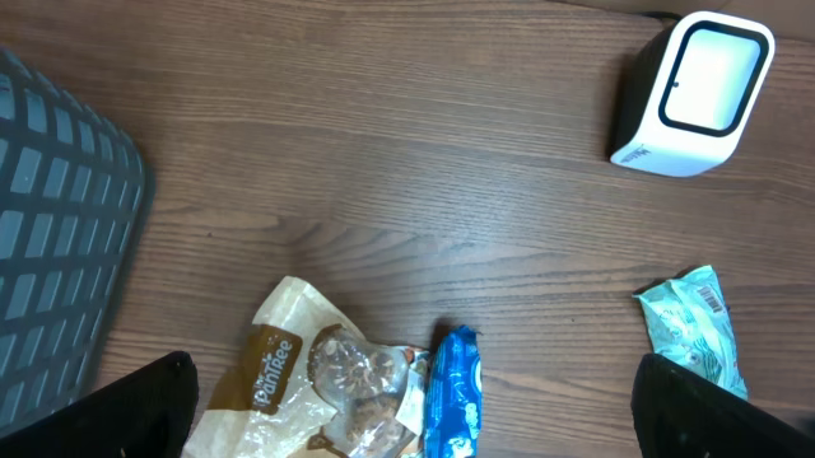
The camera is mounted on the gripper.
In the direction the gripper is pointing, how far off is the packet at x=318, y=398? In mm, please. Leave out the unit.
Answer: 179
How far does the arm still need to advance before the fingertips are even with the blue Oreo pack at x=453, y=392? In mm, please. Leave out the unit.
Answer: 183
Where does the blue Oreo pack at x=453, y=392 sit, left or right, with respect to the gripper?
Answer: right
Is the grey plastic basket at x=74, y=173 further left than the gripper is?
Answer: Yep.
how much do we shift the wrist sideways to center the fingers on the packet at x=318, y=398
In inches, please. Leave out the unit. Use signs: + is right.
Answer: -3.0
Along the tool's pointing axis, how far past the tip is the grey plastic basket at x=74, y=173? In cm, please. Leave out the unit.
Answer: 18.7
